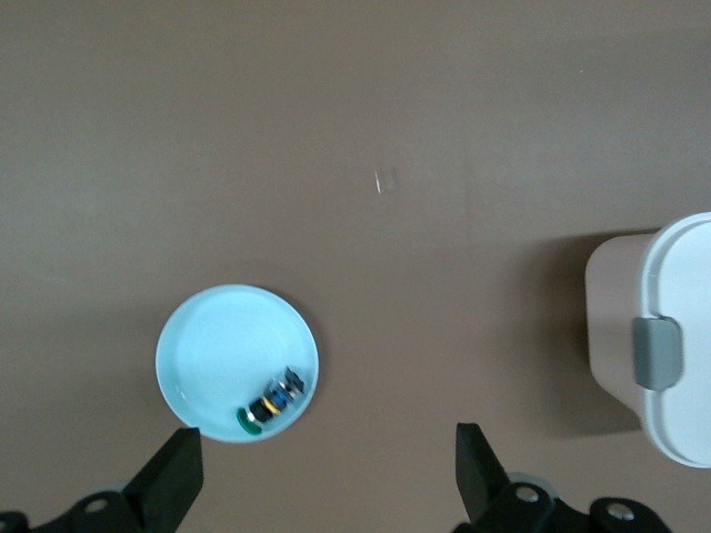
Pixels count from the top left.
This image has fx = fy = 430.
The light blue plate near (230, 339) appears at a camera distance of 509 mm.
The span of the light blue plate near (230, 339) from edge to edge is 187 mm.
